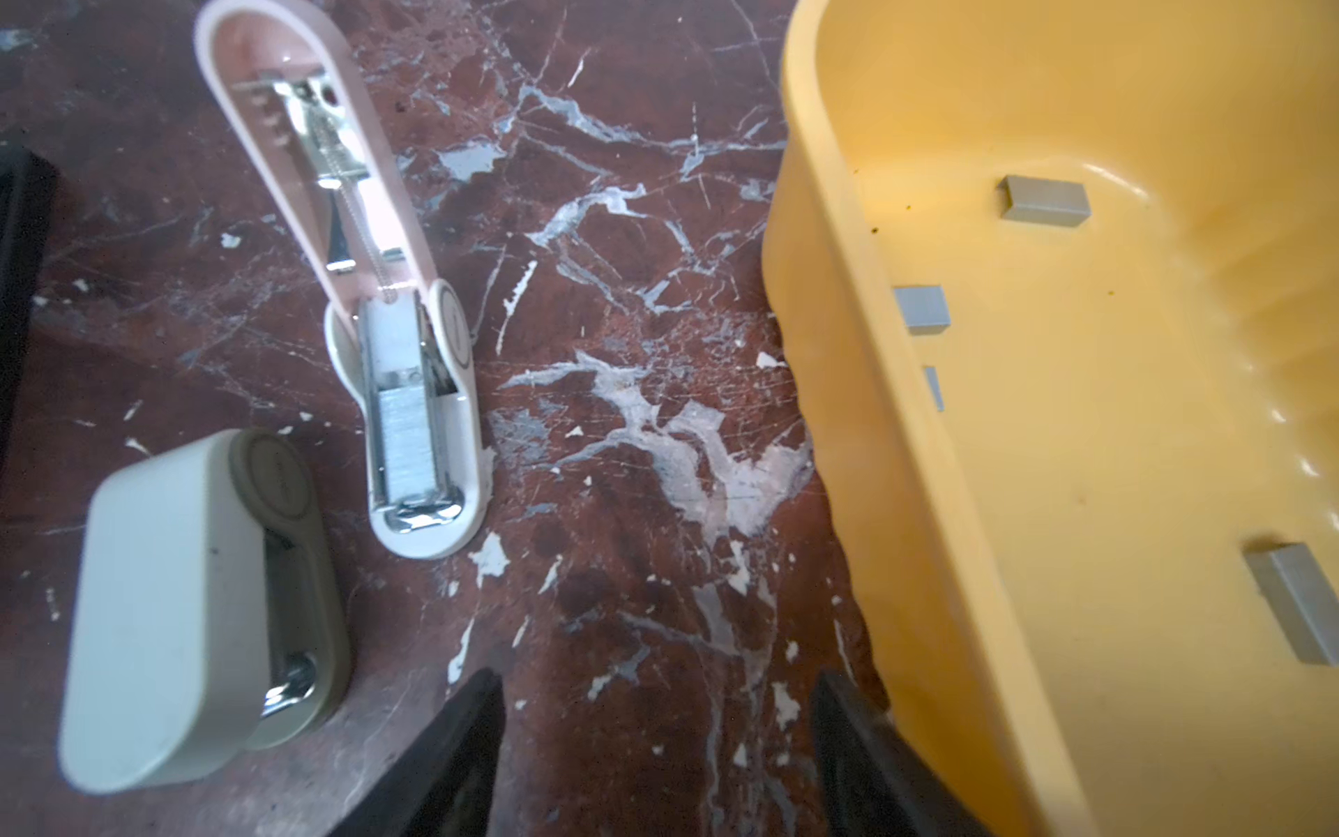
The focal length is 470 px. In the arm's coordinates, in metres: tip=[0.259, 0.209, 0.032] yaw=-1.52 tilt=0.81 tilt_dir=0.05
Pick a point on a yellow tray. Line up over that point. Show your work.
Yellow tray: at (905, 543)
Spot straight below the gripper: (647, 673)
Gap right in the image ~ 0.047 m
Gap up in the image ~ 0.025 m
Image right, in the arm's axes = (cos(yaw), sin(yaw)) = (cos(-1.52), sin(-1.52)) = (0.051, -0.999)
Image up, in the arm's axes = (-sin(yaw), cos(yaw)) = (0.999, 0.051)
Move = gap right * image right + gap up * image up = 0.047 * (0.051, -0.999) + 0.025 * (0.999, 0.051) = (0.027, -0.046) m
Goal = tip + move = (0.259, 0.209) + (0.027, -0.046) = (0.286, 0.163) m
Length of the move = sqrt(0.027**2 + (-0.046)**2) = 0.053 m
Lined up to begin with (within 0.02 m)? 0.053 >= 0.02, so no
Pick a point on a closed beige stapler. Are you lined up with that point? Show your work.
Closed beige stapler: at (182, 602)
Spot straight below the gripper: (647, 673)
Gap right in the image ~ -0.084 m
Gap up in the image ~ 0.016 m
Image right, in the arm's axes = (cos(yaw), sin(yaw)) = (cos(-1.52), sin(-1.52)) = (0.051, -0.999)
Image up, in the arm's axes = (-sin(yaw), cos(yaw)) = (0.999, 0.051)
Move = gap right * image right + gap up * image up = -0.084 * (0.051, -0.999) + 0.016 * (0.999, 0.051) = (0.012, 0.085) m
Goal = tip + move = (0.259, 0.209) + (0.012, 0.085) = (0.271, 0.294) m
Length of the move = sqrt(0.012**2 + 0.085**2) = 0.086 m
Lined up (within 0.02 m)? 0.086 >= 0.02, so no
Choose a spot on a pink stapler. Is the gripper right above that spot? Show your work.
Pink stapler: at (405, 347)
Spot straight below the gripper: (647, 673)
Gap right in the image ~ -0.060 m
Gap up in the image ~ 0.072 m
Image right, in the arm's axes = (cos(yaw), sin(yaw)) = (cos(-1.52), sin(-1.52)) = (0.051, -0.999)
Image up, in the arm's axes = (-sin(yaw), cos(yaw)) = (0.999, 0.051)
Move = gap right * image right + gap up * image up = -0.060 * (0.051, -0.999) + 0.072 * (0.999, 0.051) = (0.069, 0.064) m
Goal = tip + move = (0.259, 0.209) + (0.069, 0.064) = (0.328, 0.273) m
Length of the move = sqrt(0.069**2 + 0.064**2) = 0.094 m
Lined up (within 0.02 m)? 0.094 >= 0.02, so no
